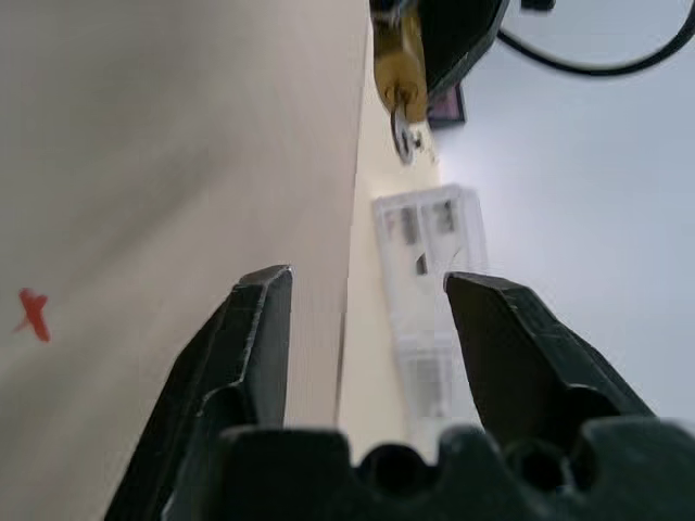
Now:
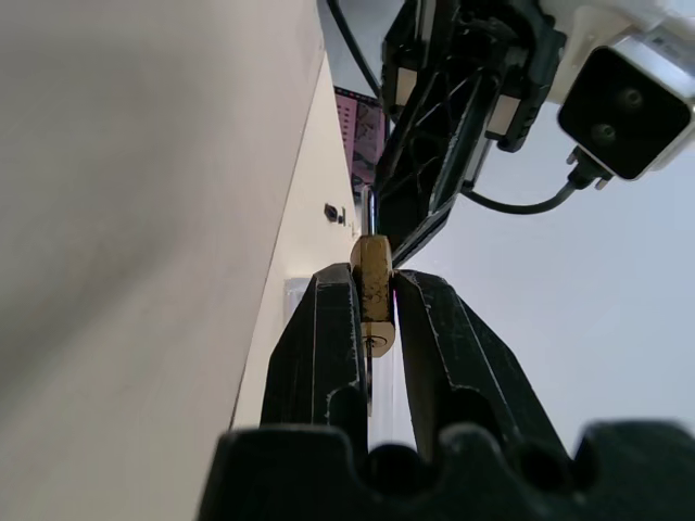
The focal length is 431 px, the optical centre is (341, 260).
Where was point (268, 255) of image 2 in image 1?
[348, 178]
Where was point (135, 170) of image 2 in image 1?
[200, 97]
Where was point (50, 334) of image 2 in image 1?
[159, 247]
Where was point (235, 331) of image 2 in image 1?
[328, 251]
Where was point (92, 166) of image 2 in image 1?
[160, 94]
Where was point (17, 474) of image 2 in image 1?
[161, 363]
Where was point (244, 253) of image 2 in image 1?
[323, 175]
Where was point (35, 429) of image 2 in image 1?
[166, 327]
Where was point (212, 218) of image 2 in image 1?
[283, 141]
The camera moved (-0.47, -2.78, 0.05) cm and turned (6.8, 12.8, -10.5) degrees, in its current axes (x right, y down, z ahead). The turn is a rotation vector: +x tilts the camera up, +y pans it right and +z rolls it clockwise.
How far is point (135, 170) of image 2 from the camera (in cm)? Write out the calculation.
In image 1: (200, 97)
Lens distortion: small
With the camera's turn undone = (200, 97) rotated by (-6.8, -12.8, 10.5) degrees = (123, 108)
Parallax in y = 108 - 170 = -62 px
Pixels from centre = 108 - 260 = -152 px
Depth = (focal length * move down - pixels from centre * move ahead) / parallax = (431 * (-2.78) - (-152) * 0.05) / (-62) = (-1198.18 - (-7.6)) / (-62) = -1190.58 / (-62) = 19.2 cm
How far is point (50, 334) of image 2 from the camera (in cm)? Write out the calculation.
In image 1: (159, 247)
Lens distortion: small
With the camera's turn undone = (159, 247) rotated by (-6.8, -12.8, 10.5) degrees = (34, 253)
Parallax in y = 253 - 334 = -81 px
Pixels from centre = 253 - 260 = -7 px
Depth = (focal length * move down - pixels from centre * move ahead) / parallax = (431 * (-2.78) - (-7) * 0.05) / (-81) = (-1198.18 - (-0.35)) / (-81) = -1197.83 / (-81) = 14.8 cm
